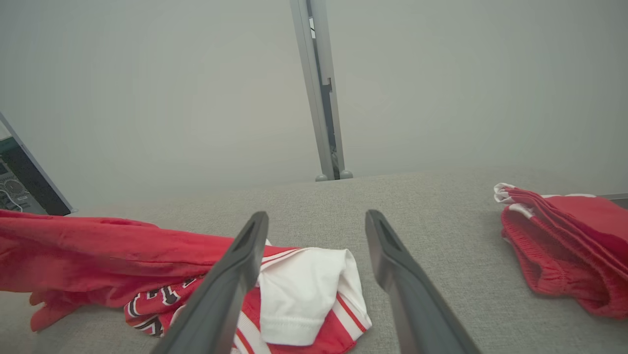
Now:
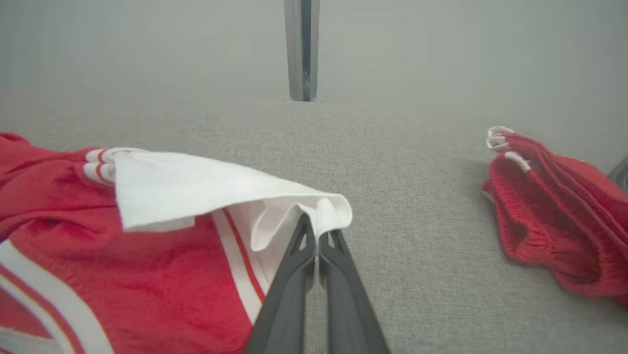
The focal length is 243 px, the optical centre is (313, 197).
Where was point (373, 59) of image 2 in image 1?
[389, 132]
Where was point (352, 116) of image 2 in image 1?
[379, 188]
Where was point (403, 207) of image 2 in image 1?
[435, 261]
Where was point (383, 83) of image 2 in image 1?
[401, 149]
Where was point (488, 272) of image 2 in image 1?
[519, 307]
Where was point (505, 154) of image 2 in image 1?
[509, 207]
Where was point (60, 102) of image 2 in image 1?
[155, 209]
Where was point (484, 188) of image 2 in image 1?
[502, 235]
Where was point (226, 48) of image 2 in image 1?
[268, 146]
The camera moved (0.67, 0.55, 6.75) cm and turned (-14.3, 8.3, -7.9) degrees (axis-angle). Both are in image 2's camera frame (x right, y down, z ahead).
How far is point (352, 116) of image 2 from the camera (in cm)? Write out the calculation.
In image 1: (379, 188)
Lens distortion: small
Corrected for the turn = (379, 188) rotated by (14.3, -8.3, 7.9) degrees = (349, 134)
Disparity in y = 134 − 116 = 18 px
Pixels from centre = 134 − 197 = -63 px
Depth = (focal length × move down − pixels from centre × move ahead) / disparity = (243 × 0.55 − (-63) × 6.75) / 18 = (133.65 − (-425.25)) / 18 = 558.9 / 18 = 31.0 cm
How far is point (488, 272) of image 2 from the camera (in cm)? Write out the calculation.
In image 1: (519, 307)
Lens distortion: small
Corrected for the turn = (519, 307) rotated by (14.3, -8.3, 7.9) degrees = (442, 253)
Disparity in x = 442 − 488 = -46 px
Pixels from centre = 442 − 313 = 129 px
Depth = (focal length × move right − pixels from centre × move ahead) / disparity = (243 × 0.67 − 129 × 6.75) / (-46) = (162.81 − 870.75) / (-46) = -707.94 / (-46) = 15.4 cm
